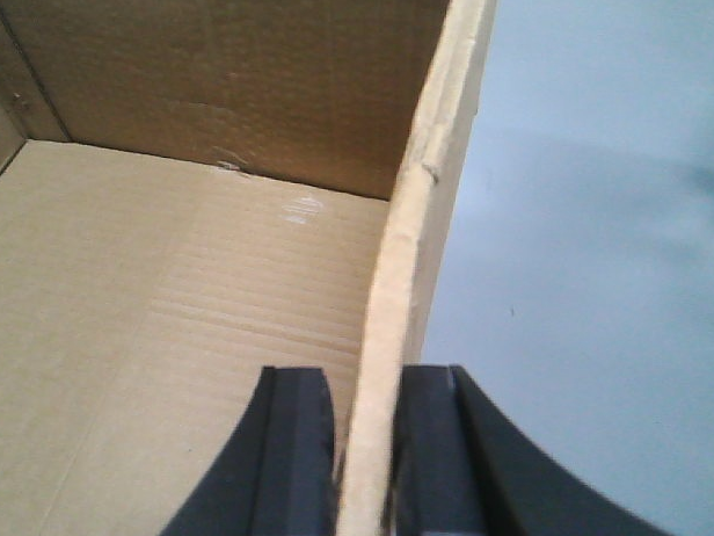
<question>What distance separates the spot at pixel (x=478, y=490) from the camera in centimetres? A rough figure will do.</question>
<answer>About 8 cm.</answer>
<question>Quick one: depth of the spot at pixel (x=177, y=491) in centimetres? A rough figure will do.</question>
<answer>About 28 cm.</answer>
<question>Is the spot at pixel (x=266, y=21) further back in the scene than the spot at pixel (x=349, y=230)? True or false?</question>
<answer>False.</answer>
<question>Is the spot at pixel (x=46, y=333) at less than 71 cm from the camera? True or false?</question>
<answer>True.</answer>
